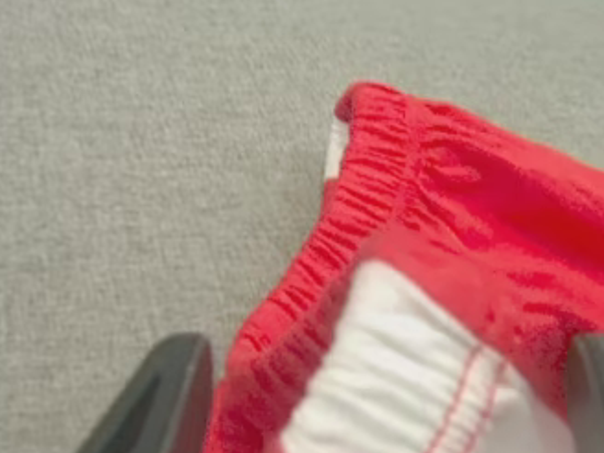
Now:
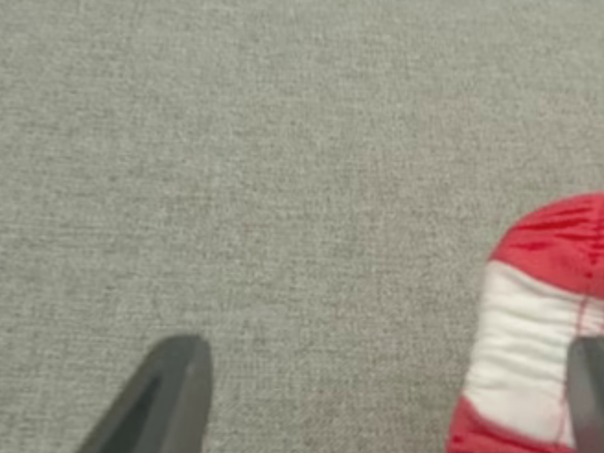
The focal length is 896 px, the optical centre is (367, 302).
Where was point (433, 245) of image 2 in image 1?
out of view
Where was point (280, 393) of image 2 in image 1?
out of view
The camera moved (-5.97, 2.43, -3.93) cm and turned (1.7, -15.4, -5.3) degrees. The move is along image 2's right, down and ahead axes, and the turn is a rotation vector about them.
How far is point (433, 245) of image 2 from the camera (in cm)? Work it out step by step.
Same point in image 1: out of view, so can't triangulate
Estimated depth ≈ 21.2 cm
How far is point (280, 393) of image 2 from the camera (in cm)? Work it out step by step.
Same point in image 1: out of view, so can't triangulate
Estimated depth ≈ 17.7 cm
